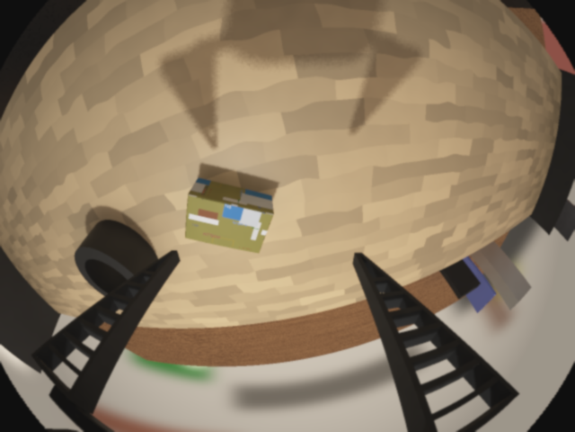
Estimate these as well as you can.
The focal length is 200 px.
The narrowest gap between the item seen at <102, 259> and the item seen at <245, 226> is 7.6cm.
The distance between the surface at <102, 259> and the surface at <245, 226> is 16.1cm.
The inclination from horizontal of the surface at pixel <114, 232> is 90 degrees.
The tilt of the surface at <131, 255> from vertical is 0 degrees.
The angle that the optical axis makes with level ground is 54 degrees.
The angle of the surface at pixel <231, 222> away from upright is 90 degrees.
